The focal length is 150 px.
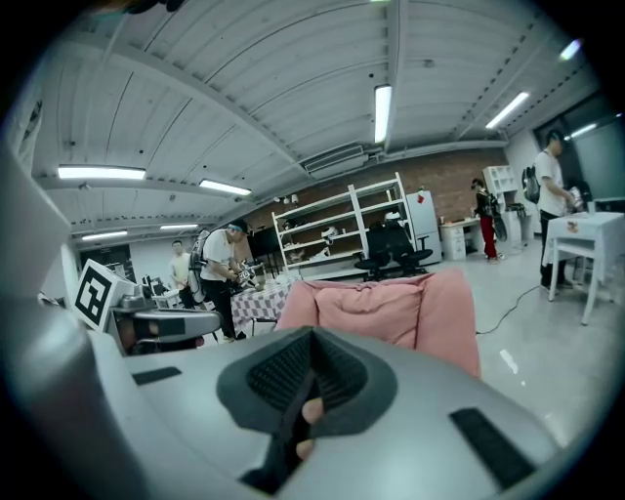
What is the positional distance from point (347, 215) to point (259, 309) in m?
2.509

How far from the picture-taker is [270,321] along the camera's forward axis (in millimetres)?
1373

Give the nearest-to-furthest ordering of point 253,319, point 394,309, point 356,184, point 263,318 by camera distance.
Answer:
1. point 394,309
2. point 263,318
3. point 253,319
4. point 356,184

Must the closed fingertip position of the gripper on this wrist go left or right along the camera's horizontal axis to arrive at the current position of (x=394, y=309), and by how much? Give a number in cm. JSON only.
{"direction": "right", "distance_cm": 24.1}

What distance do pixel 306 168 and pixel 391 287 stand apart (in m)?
3.245

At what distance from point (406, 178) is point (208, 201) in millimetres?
5235

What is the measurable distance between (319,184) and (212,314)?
4045 millimetres

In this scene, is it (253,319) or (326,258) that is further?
(326,258)

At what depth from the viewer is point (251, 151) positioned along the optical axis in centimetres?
225.0

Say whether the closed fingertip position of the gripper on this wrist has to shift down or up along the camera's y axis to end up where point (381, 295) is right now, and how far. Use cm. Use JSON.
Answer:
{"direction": "down", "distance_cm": 8.3}

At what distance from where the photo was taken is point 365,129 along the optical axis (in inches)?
87.66

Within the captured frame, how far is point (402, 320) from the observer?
0.365 meters

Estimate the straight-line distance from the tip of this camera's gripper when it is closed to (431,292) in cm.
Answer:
40.4

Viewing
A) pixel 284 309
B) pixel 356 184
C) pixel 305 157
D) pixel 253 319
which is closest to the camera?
pixel 284 309

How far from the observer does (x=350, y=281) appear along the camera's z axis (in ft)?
10.498

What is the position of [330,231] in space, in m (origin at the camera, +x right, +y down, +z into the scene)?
(0.374, -0.447, 3.239)

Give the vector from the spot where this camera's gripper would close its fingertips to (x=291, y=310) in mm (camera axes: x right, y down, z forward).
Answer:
(-81, 177, 451)

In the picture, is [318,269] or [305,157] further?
[318,269]

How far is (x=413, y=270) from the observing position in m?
2.224

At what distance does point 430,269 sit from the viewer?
2416mm

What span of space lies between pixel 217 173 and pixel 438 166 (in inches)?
200.50

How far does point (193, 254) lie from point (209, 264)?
0.304m

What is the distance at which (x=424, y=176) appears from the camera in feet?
9.328

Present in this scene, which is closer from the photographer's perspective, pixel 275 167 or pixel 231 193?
pixel 275 167

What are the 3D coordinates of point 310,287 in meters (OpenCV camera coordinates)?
(-0.016, 0.153, 0.621)

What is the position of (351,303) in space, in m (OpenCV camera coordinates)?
(0.125, 0.172, 0.472)

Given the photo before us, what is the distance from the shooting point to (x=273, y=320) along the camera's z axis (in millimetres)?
1316
